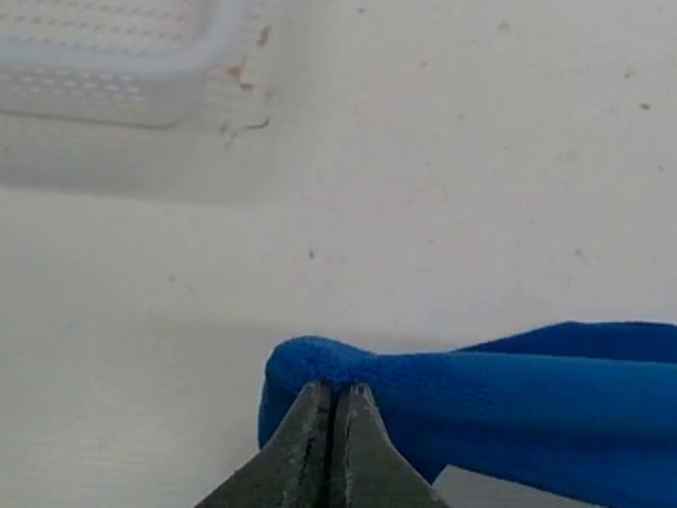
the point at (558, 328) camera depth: 41 cm
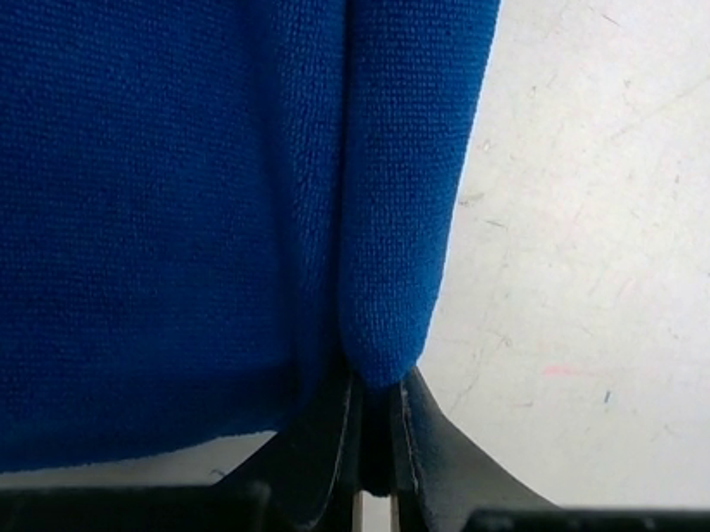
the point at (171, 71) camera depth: 12 cm
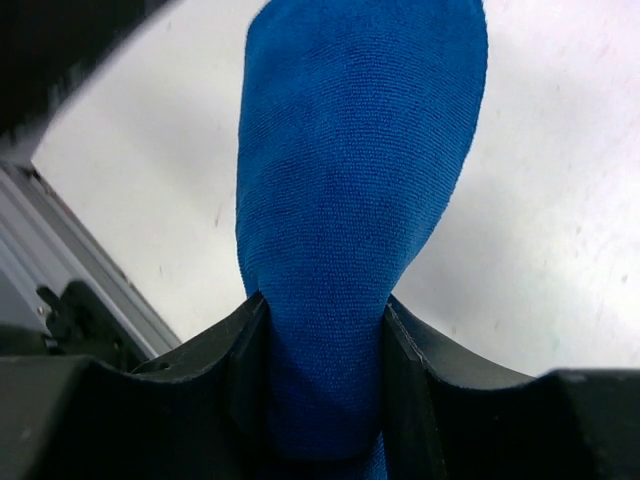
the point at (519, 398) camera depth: 4 cm
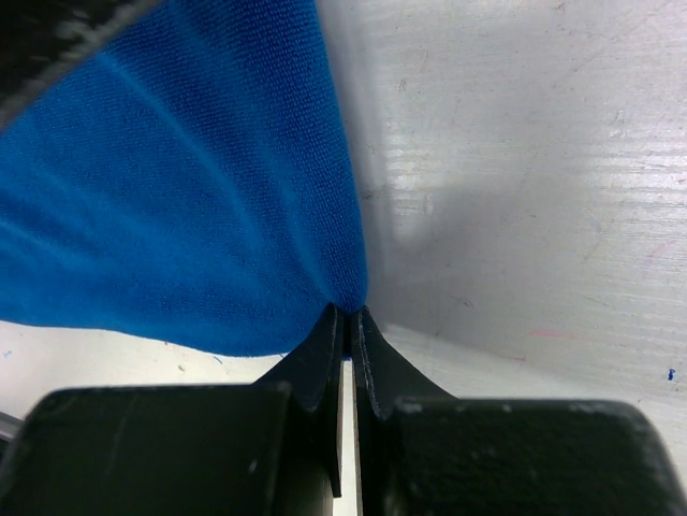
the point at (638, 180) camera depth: 10 cm
